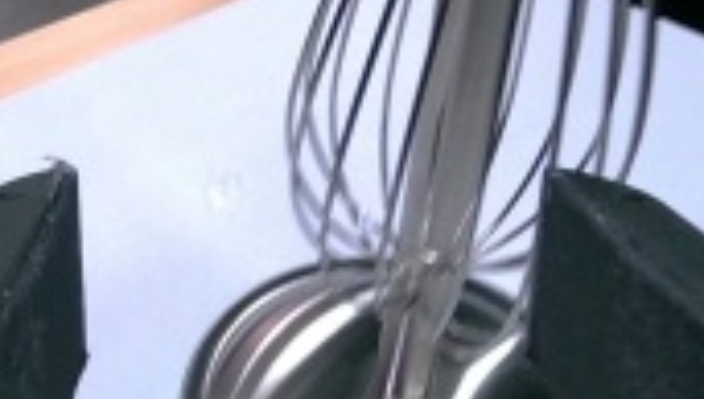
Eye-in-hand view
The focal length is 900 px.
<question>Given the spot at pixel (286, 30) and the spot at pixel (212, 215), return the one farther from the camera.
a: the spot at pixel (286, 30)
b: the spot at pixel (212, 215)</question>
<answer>a</answer>
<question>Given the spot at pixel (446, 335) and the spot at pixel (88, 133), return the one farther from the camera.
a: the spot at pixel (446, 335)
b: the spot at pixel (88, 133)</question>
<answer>b</answer>
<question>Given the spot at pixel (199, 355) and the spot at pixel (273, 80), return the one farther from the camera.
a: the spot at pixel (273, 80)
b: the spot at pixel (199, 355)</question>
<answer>a</answer>
